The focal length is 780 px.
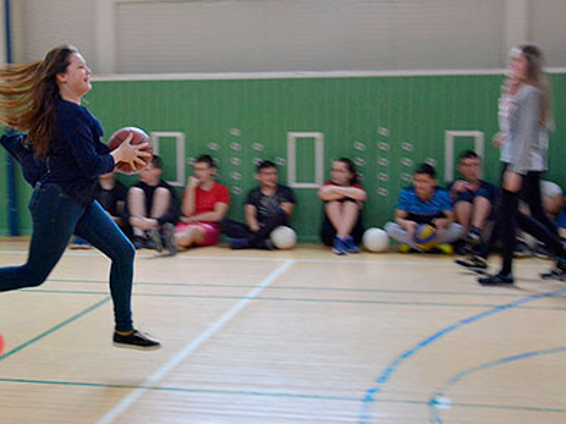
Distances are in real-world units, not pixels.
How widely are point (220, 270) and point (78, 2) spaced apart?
439 centimetres

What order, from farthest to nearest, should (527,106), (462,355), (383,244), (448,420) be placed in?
(383,244)
(527,106)
(462,355)
(448,420)

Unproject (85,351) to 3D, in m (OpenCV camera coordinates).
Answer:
(-1.09, 0.77, 4.26)

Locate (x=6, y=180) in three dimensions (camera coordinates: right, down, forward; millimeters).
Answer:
(-3324, -373, 9150)

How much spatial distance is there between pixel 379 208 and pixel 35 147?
5365mm

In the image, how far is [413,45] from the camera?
8.80 m

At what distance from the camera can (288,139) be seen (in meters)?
8.69

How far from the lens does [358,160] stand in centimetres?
856

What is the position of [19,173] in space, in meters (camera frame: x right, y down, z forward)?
(-3.16, -0.46, 9.14)

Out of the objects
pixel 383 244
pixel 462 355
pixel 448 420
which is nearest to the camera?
pixel 448 420

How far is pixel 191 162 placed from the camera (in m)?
8.87

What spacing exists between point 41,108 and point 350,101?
17.4 feet

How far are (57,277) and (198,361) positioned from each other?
287 cm

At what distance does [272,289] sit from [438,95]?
3.42 meters

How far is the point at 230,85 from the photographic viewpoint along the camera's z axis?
876 cm

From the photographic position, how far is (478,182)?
8.01 metres

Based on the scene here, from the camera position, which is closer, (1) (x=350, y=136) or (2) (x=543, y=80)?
(2) (x=543, y=80)

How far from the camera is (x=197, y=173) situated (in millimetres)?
8510

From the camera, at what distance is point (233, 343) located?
14.5 feet

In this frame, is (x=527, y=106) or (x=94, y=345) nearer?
(x=94, y=345)

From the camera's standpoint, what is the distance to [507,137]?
580 centimetres

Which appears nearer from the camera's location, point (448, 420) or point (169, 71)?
point (448, 420)

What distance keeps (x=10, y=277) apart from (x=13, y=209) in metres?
5.64
